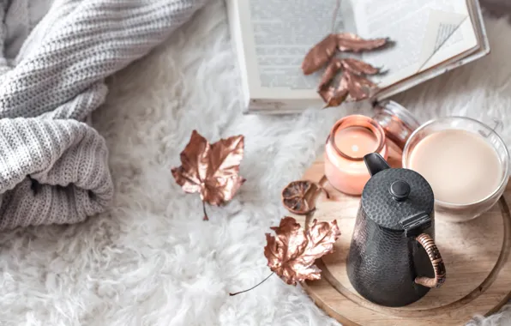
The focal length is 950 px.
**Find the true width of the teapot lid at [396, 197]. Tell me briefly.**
About 2.6 inches, judging by the image.

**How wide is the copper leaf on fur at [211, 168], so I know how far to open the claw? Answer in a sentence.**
It's about 3.2 inches across.

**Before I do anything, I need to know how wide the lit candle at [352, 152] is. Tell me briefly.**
Best guess: 2.7 inches.

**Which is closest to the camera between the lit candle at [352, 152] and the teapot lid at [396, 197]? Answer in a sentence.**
That would be the teapot lid.

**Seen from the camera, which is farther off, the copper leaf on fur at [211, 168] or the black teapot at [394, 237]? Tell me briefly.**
Looks like the copper leaf on fur.

